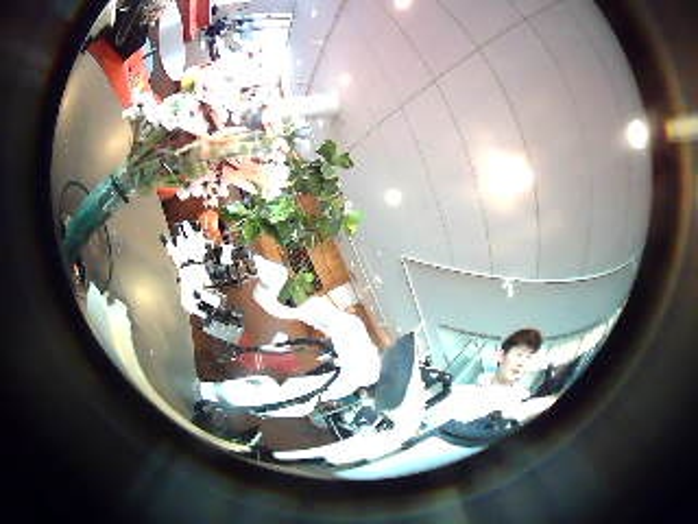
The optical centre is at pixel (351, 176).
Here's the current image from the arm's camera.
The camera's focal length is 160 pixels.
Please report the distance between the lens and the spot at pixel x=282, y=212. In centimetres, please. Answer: 108 centimetres
